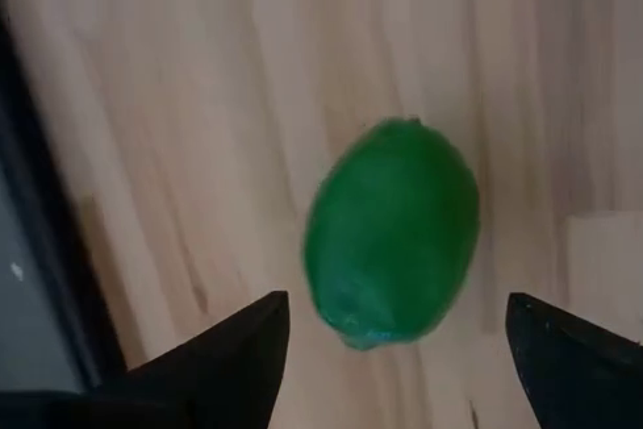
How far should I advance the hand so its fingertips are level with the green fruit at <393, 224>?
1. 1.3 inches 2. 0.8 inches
1
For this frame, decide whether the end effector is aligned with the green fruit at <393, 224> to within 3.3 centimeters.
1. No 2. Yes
2
